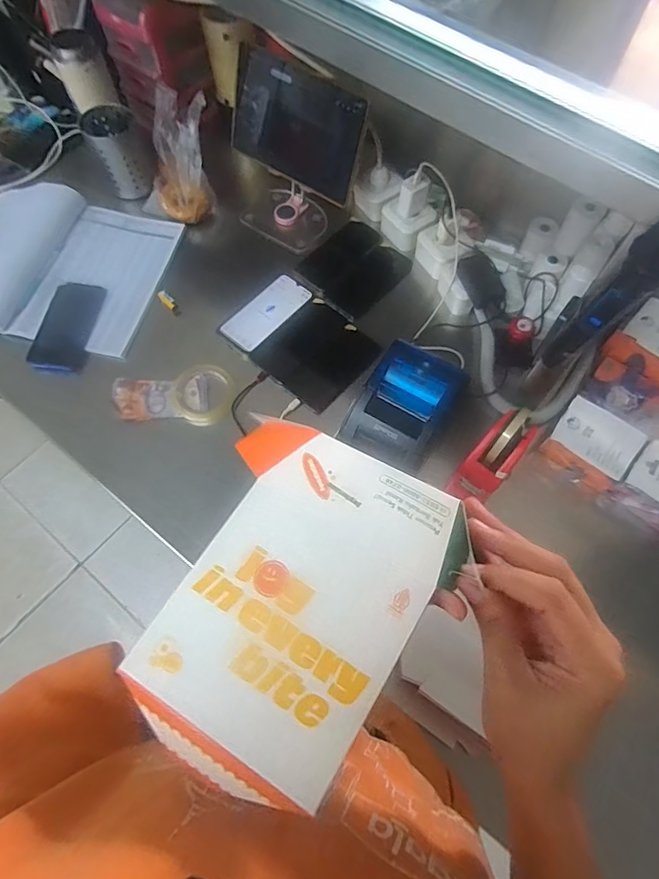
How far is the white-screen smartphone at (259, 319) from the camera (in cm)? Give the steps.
Edge pixels: (232, 343), (301, 284)
True span across the line of sight ≈ 15.7 cm
Apparent span = sqrt((301 - 232)^2 + (343 - 284)^2) = 91 px
Focal length ≈ 480 px
Distance = focal length * true span / apparent span = 480 * 15.7 / 91 = 82.8 cm
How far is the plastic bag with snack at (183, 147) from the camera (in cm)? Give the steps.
Edge pixels: (198, 92), (186, 225)
True span across the line of sight ≈ 24.5 cm
Apparent span = sqrt((198 - 186)^2 + (225 - 92)^2) = 134 px
Distance = focal length * true span / apparent span = 480 * 24.5 / 134 = 87.8 cm
